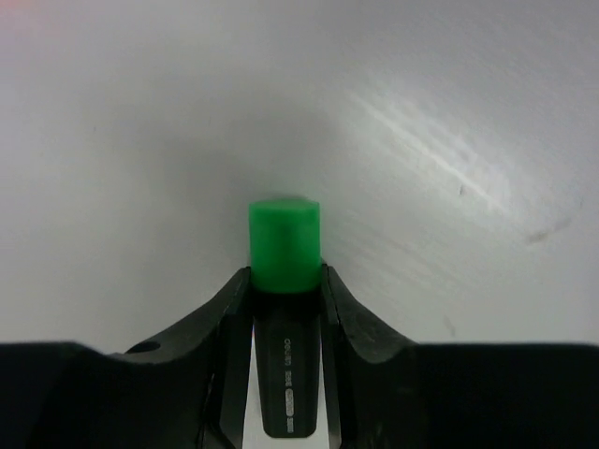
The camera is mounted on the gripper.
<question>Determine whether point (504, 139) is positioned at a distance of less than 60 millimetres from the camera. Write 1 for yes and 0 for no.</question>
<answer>0</answer>
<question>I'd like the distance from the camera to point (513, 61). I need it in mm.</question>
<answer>~133 millimetres</answer>
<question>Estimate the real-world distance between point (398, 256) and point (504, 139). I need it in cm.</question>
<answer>~6.0 centimetres</answer>
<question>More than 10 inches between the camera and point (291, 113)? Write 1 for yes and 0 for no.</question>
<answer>0</answer>
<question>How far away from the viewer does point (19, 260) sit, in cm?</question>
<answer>~16.3 centimetres</answer>
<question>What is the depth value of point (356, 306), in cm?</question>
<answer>~10.1 centimetres</answer>
